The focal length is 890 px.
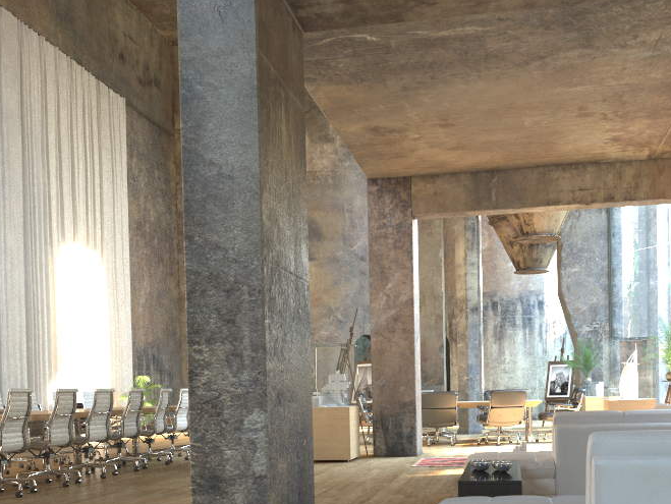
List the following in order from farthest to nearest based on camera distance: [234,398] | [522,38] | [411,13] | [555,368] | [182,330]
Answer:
[182,330], [555,368], [522,38], [411,13], [234,398]

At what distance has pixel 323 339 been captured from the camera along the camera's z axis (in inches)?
1035

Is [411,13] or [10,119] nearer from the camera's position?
[411,13]

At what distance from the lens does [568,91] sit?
9.35 meters

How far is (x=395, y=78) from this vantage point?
8879mm

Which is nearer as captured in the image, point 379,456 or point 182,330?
point 379,456

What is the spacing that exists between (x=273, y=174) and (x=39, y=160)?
51.3ft

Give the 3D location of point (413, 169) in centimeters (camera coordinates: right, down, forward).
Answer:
(104, -107, 1231)

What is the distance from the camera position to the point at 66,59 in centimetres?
2139

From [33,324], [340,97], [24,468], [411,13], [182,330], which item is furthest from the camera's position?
[182,330]

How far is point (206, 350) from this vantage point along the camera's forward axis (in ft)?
15.9

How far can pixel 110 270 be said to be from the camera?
2256 centimetres

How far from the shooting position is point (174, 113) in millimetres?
28401

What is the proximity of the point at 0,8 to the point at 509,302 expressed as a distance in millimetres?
14603

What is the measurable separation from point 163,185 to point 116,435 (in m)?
16.7

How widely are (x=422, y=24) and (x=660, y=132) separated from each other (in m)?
4.50

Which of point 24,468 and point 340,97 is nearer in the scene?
point 340,97

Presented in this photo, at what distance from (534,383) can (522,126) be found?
1581cm

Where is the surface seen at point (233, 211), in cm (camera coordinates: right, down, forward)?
(-55, -21, 494)

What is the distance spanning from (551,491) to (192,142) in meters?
3.73

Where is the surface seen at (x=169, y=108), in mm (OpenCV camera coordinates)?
(-4968, -4197, 28021)

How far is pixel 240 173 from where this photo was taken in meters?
4.96

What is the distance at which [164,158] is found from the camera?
27.3 meters
